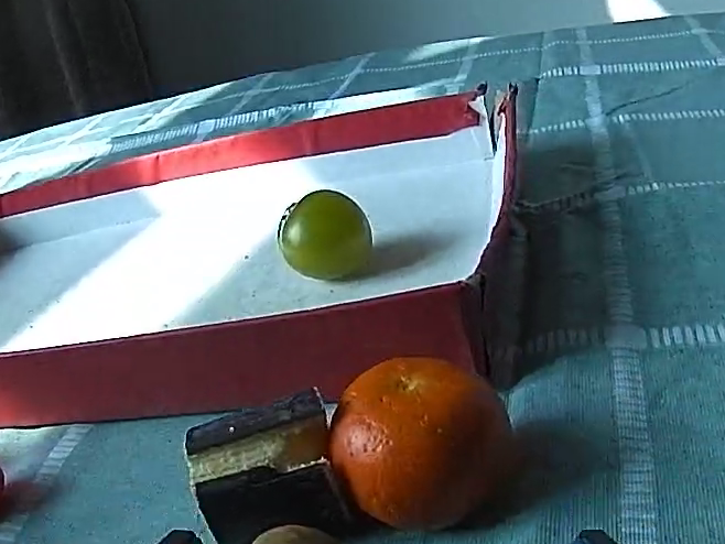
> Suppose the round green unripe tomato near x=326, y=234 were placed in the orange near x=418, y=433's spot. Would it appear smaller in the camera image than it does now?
No
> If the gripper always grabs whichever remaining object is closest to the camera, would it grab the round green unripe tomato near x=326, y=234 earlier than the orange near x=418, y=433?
No
